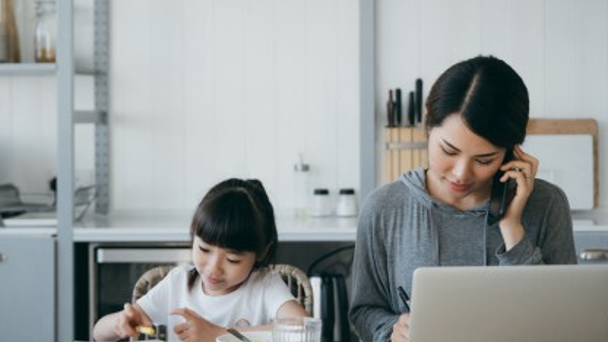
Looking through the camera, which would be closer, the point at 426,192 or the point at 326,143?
the point at 426,192

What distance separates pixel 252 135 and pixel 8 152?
2.96 ft

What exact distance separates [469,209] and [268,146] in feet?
6.19

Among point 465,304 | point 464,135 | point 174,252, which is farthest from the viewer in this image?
point 174,252

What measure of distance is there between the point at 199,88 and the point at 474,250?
206cm

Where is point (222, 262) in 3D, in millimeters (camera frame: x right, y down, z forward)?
(-178, 201, 2540)

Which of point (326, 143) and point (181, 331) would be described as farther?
point (326, 143)

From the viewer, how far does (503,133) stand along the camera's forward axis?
7.55 feet

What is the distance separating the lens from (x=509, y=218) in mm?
2338

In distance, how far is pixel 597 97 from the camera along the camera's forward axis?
418cm

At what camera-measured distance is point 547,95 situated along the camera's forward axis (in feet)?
13.7

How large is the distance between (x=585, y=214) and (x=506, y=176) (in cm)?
194

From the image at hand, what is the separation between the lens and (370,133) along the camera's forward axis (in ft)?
12.2

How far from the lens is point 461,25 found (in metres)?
4.21

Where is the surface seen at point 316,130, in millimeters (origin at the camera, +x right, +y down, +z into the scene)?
(46, -148, 4251)

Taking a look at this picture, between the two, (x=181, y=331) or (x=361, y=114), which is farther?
(x=361, y=114)

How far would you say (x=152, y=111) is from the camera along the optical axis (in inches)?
168

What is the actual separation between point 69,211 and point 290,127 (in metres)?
0.92

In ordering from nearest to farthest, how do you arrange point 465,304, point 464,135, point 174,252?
point 465,304, point 464,135, point 174,252

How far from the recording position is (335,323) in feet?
12.6

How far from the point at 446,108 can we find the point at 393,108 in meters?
1.76

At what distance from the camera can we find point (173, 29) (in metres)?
4.27

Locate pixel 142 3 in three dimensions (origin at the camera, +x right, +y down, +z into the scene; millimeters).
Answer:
(-592, -614, 4269)
